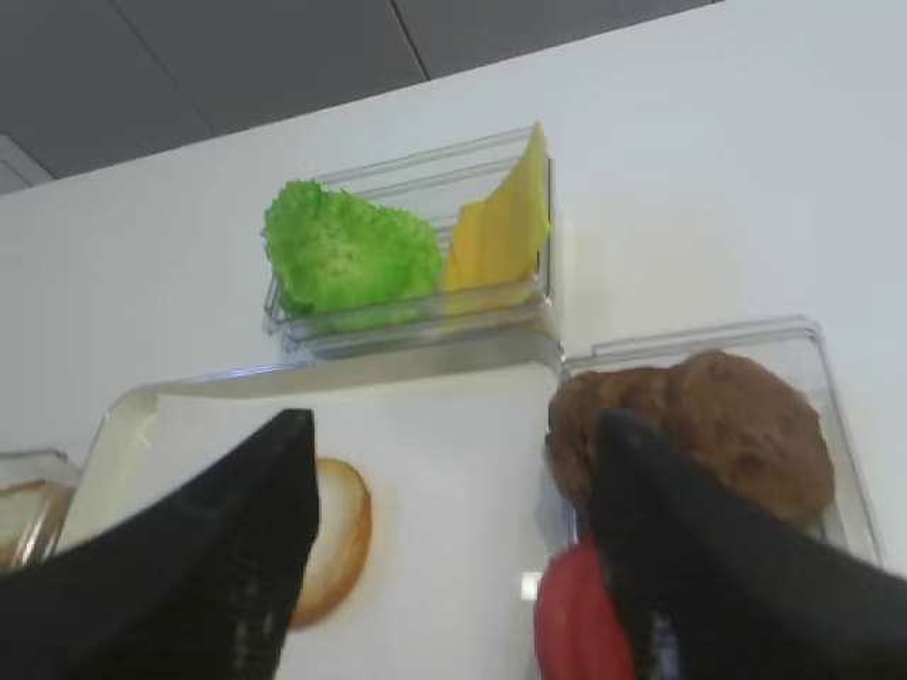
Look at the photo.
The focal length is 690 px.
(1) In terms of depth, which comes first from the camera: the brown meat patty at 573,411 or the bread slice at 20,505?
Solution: The brown meat patty.
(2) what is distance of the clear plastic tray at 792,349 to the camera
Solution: 351 mm.
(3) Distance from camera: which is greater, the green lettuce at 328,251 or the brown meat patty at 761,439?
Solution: The green lettuce.
